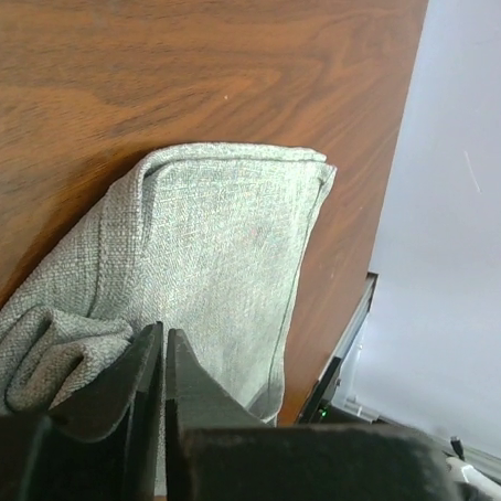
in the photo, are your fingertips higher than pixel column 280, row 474 Yes.
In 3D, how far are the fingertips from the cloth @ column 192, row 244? About 3.8 centimeters.
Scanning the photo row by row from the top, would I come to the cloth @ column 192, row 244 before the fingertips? Yes.
